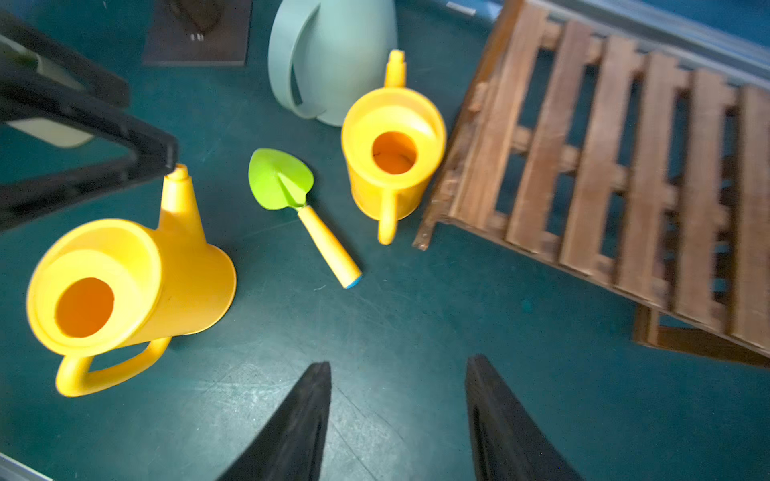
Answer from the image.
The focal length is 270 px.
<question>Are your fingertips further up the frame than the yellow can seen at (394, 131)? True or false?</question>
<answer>False.</answer>
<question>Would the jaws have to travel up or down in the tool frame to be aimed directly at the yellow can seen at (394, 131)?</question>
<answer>Up.</answer>
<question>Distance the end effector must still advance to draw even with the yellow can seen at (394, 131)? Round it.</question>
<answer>0.21 m forward.</answer>
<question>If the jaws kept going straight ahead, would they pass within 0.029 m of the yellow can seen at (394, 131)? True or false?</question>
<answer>false</answer>
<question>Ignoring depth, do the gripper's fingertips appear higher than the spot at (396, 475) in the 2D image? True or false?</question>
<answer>True.</answer>
